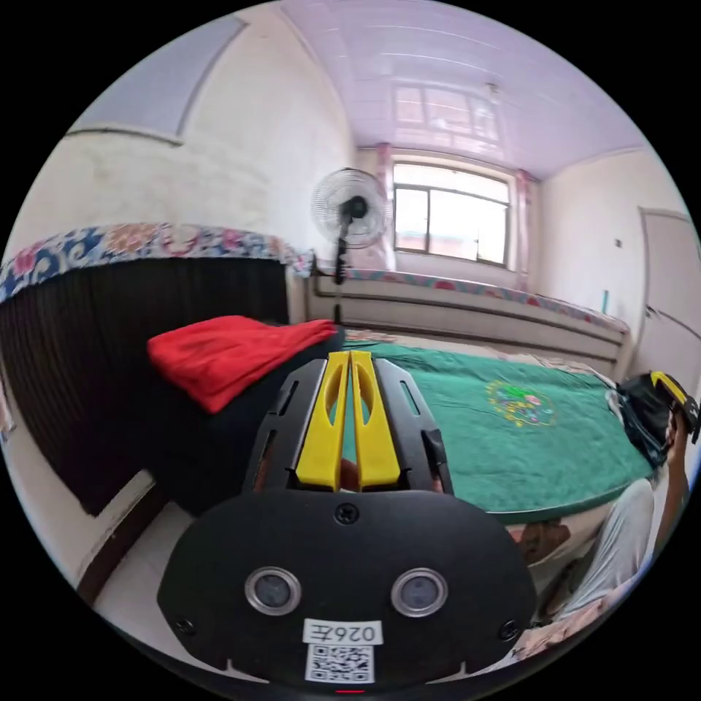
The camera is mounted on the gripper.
<question>If I'm looking through this camera, how far away is the surface at (383, 501)? Report lengths in cm.</question>
<answer>4.9</answer>
